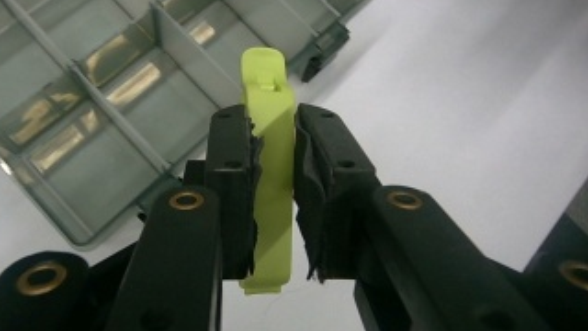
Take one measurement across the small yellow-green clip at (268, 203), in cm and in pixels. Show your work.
Real size ≈ 6.1 cm
Endpoints: (268, 48), (268, 291)
Apparent size = 291 - 48 = 243 px
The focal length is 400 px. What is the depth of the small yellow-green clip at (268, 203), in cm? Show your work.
Depth = focal length × real size / apparent size = 400 × 6.1 / 243 = 10.0 cm
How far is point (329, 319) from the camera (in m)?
0.208
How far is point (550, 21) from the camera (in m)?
0.273
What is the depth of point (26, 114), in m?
0.177
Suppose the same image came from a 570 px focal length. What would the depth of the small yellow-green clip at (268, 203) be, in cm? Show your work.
Depth = focal length × real size / apparent size = 570 × 6.1 / 243 = 14.3 cm
